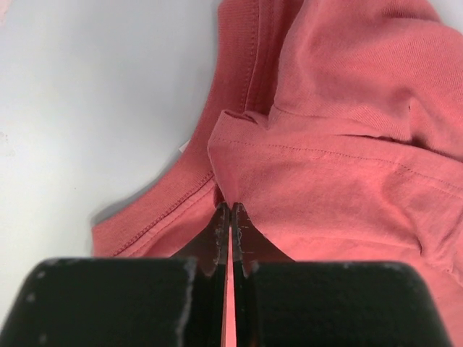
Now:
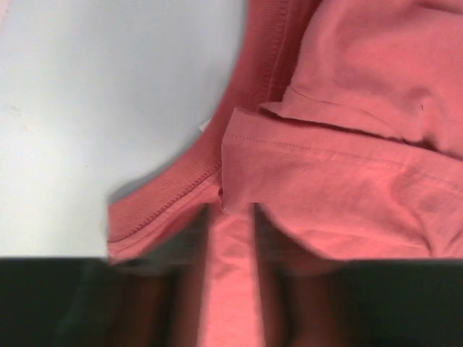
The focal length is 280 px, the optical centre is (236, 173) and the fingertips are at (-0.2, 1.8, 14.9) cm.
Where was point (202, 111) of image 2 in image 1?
[182, 133]
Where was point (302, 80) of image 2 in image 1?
[284, 97]
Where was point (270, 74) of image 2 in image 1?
[245, 95]
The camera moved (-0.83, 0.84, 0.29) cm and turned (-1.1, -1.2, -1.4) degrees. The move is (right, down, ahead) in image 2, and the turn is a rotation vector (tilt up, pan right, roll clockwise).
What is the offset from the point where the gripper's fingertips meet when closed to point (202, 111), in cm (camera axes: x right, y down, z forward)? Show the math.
In image 1: (182, 133)
Lens distortion: small
With the camera's turn undone = (182, 133) rotated by (1.1, 1.2, 1.4) degrees = (189, 126)
Disparity in y = 126 − 111 = 15 px
Pixels from centre = 126 − 173 = -47 px
Depth = (focal length × move down − pixels from centre × move ahead) ÷ disparity = (280 × 0.84 − (-47) × 0.29) ÷ 15 = (235.2 − (-13.63)) ÷ 15 = 248.83 ÷ 15 = 16.6 cm
Right of the camera = (x − centre x) × depth ÷ focal length = (202 − 236) × 16.6 ÷ 280 = -2.0 cm
Down from the camera = (y − centre y) × depth ÷ focal length = (111 − 173) × 16.6 ÷ 280 = -3.7 cm
Offset = (right, down, depth) − fingertips = (-2.0, -3.7, 16.6) − (-0.2, 1.8, 14.9) = (-1.8, -5.5, 1.7) cm
Would closing now pinch that exact spot? no
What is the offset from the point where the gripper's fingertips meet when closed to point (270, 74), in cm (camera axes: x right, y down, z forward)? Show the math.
In image 1: (245, 95)
Lens distortion: small
With the camera's turn undone = (245, 95) rotated by (1.1, 1.2, 1.4) degrees = (253, 89)
Disparity in x = 253 − 270 = -17 px
Pixels from centre = 253 − 236 = 17 px
Depth = (focal length × move right − pixels from centre × move ahead) ÷ disparity = (280 × (-0.83) − 17 × 0.29) ÷ (-17) = (-232.4 − 4.93) ÷ (-17) = -237.33 ÷ (-17) = 14.0 cm
Right of the camera = (x − centre x) × depth ÷ focal length = (270 − 236) × 14.0 ÷ 280 = 1.7 cm
Down from the camera = (y − centre y) × depth ÷ focal length = (74 − 173) × 14.0 ÷ 280 = -5.0 cm
Offset = (right, down, depth) − fingertips = (1.7, -5.0, 14.0) − (-0.2, 1.8, 14.9) = (1.9, -6.8, -0.9) cm
Would closing now pinch that exact spot? no
